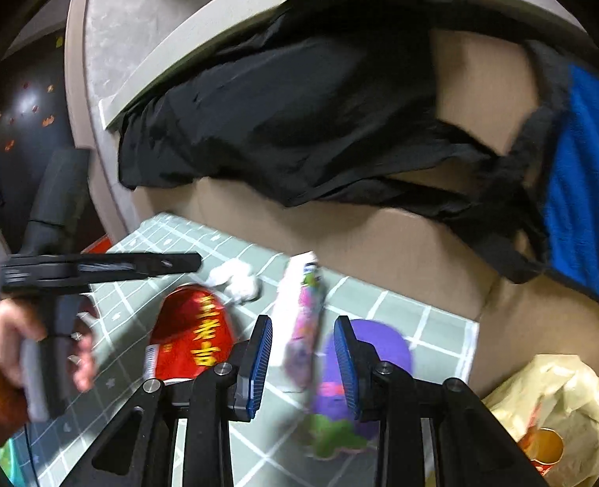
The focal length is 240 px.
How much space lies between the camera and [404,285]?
226 millimetres

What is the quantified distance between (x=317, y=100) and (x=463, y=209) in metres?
0.13

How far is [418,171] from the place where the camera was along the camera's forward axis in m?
0.17

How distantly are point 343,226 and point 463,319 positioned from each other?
0.16 m

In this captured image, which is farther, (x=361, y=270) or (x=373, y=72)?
(x=361, y=270)

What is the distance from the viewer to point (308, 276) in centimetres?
19.9

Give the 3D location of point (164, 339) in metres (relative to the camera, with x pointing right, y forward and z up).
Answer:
(-0.110, 0.163, -0.076)

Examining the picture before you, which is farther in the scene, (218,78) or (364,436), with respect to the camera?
(218,78)

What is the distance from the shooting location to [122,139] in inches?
16.51

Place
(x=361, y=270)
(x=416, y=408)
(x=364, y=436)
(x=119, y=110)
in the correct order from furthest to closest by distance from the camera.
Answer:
(x=119, y=110) > (x=361, y=270) > (x=364, y=436) > (x=416, y=408)

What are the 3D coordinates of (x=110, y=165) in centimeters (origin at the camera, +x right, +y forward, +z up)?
(-61.7, 58.3, 26.9)

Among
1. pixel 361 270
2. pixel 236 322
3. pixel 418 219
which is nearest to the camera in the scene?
pixel 418 219

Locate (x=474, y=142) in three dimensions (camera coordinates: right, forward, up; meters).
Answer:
(0.116, 0.121, 0.070)

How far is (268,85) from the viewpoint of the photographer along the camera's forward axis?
17.1cm

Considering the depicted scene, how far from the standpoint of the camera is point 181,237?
39.1 cm

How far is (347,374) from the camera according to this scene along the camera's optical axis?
0.08m

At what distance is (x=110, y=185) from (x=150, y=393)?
2.731 feet

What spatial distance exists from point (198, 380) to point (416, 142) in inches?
7.44

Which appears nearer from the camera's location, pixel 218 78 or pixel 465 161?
pixel 465 161

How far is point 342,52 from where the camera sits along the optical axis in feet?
0.43

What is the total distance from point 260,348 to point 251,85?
207 millimetres

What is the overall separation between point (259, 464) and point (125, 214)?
848 millimetres

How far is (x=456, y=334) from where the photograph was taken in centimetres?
17.8
